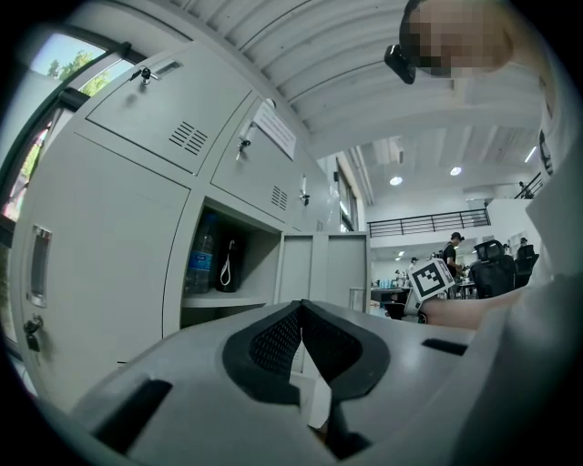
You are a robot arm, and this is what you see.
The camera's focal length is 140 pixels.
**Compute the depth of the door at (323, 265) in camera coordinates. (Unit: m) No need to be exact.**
0.36

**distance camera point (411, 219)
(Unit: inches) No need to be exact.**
190

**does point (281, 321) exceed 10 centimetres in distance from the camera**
no

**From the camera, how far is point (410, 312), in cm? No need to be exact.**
20

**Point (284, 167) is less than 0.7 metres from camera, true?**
yes

